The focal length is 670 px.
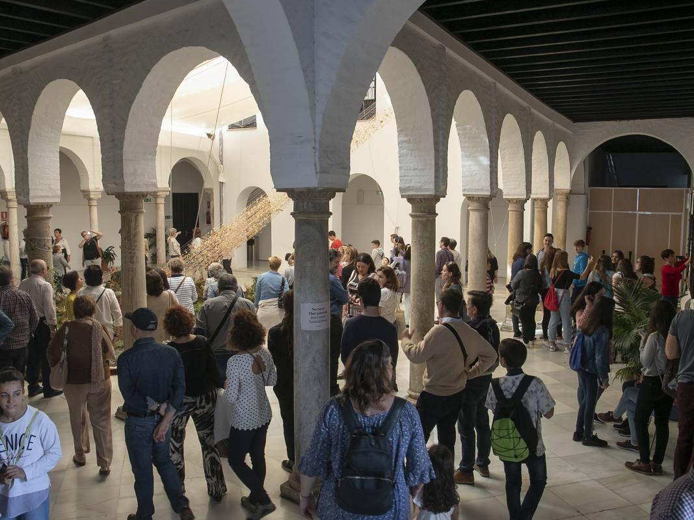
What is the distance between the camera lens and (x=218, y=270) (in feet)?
23.5

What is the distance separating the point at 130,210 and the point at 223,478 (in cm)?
365

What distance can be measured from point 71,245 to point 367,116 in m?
10.1

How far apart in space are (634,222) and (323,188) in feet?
59.2

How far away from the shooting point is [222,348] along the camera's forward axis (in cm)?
603

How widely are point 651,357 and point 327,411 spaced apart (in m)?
3.28

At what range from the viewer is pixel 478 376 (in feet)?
16.5

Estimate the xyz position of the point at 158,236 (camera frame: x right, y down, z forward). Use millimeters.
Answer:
(-4796, -604, 16912)

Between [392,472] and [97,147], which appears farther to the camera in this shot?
[97,147]

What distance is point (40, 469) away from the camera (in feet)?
11.3

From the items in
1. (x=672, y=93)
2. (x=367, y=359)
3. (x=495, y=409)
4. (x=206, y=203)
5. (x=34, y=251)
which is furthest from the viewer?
(x=206, y=203)

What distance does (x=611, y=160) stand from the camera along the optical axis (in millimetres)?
21759

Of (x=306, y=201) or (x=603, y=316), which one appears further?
(x=603, y=316)

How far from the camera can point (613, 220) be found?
20.8 metres

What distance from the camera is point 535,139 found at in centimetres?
1425

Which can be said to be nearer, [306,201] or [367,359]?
[367,359]

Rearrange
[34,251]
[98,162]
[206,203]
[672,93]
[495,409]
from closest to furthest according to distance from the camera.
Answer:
1. [495,409]
2. [34,251]
3. [672,93]
4. [98,162]
5. [206,203]

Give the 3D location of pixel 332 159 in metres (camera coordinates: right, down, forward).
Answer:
(-0.11, -0.75, 4.97)

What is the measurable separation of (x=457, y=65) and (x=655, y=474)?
17.4 ft

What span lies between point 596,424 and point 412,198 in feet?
10.1

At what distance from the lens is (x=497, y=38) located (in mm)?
8209

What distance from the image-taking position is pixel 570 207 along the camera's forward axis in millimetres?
20584

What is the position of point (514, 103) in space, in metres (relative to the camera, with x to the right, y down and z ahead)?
(2.89, -2.69, 11.54)
